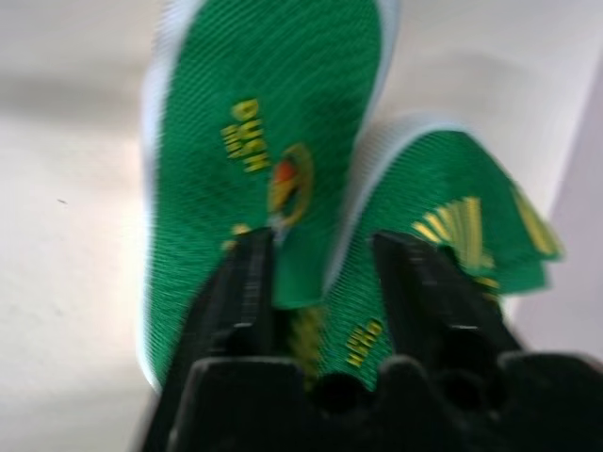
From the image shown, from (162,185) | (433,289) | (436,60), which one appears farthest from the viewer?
(436,60)

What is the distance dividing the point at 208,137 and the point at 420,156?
0.074m

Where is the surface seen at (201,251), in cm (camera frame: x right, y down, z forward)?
(-3.2, 0.9, 12.3)

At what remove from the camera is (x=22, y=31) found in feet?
0.345

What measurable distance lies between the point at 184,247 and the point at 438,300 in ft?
0.269

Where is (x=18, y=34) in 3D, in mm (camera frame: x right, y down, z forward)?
(-79, -55, 105)

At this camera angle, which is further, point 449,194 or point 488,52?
point 488,52

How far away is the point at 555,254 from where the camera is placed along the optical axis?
0.123 metres

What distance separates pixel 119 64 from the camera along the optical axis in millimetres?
116

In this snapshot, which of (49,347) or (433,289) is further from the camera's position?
(49,347)

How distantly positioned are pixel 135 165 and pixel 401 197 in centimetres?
9.4

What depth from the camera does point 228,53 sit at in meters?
0.108

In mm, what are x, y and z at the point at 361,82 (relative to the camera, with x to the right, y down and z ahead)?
(21, -46, 119)

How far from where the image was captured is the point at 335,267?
0.466ft

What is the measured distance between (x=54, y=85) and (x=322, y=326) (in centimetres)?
11.6

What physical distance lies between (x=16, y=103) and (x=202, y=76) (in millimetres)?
57

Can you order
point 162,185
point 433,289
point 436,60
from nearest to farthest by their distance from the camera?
point 433,289, point 162,185, point 436,60

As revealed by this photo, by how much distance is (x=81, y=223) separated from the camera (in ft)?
0.426

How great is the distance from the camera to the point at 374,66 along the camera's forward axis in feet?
0.396

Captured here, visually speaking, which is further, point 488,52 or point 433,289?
point 488,52

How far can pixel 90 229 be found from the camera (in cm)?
13.2

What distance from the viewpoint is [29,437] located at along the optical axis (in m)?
0.151

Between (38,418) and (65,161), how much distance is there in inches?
4.24
